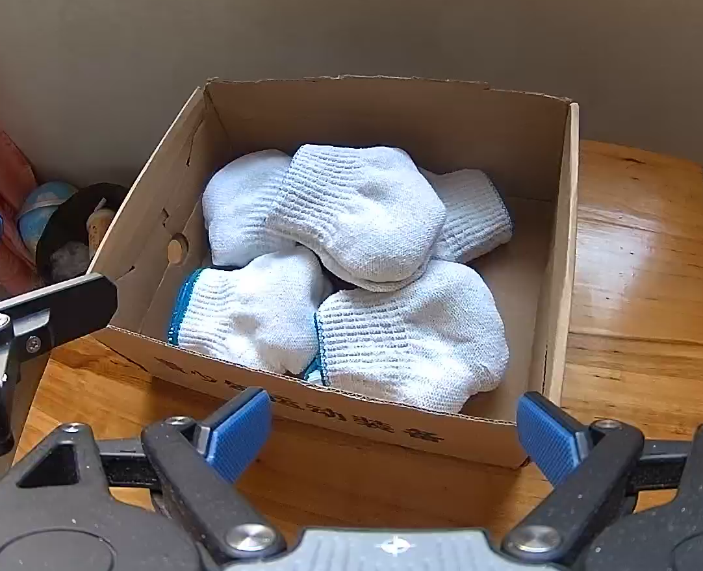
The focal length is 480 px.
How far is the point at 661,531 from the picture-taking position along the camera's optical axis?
46 mm

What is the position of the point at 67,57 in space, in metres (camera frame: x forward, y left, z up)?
(0.667, 0.505, 0.391)

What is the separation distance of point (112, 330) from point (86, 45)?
0.641m

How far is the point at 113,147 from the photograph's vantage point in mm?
876

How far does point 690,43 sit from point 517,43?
0.689 ft

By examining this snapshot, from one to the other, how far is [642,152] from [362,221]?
0.908 feet

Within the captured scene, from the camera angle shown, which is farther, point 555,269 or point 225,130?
point 225,130

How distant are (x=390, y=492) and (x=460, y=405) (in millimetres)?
74

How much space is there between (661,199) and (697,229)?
41 millimetres

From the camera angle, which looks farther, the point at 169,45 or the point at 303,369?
the point at 169,45

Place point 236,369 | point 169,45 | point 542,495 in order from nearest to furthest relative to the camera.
1. point 236,369
2. point 542,495
3. point 169,45

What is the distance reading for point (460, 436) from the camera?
22.7cm

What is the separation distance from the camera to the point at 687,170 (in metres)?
0.351

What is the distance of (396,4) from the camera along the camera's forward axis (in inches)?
19.33

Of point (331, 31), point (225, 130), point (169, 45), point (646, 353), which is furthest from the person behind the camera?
point (169, 45)

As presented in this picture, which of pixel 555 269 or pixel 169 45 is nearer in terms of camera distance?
pixel 555 269

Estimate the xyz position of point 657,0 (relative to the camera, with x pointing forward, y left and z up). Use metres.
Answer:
(0.372, -0.318, 0.309)

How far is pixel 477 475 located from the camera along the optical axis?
27.8 centimetres

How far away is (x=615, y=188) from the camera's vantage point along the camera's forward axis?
357 mm

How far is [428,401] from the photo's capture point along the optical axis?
0.882 feet

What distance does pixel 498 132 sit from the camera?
31.5 cm

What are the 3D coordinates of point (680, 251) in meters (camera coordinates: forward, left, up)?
(0.318, -0.260, 0.028)

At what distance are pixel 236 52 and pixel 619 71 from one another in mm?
504
